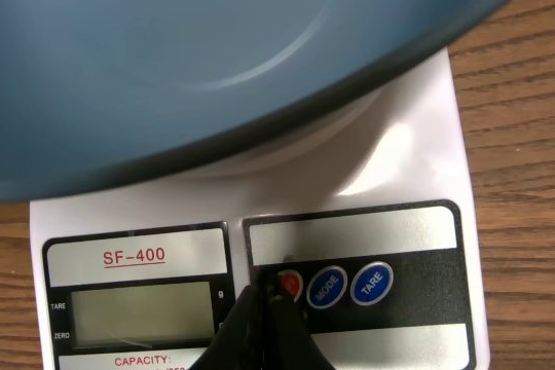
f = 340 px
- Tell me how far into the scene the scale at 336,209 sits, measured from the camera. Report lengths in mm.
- 108 mm
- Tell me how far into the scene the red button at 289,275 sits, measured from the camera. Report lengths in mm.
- 109 mm
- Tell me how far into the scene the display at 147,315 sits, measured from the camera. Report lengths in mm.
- 114 mm
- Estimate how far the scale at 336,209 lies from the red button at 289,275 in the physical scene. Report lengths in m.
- 0.027 m
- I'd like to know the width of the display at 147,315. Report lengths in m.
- 0.020 m
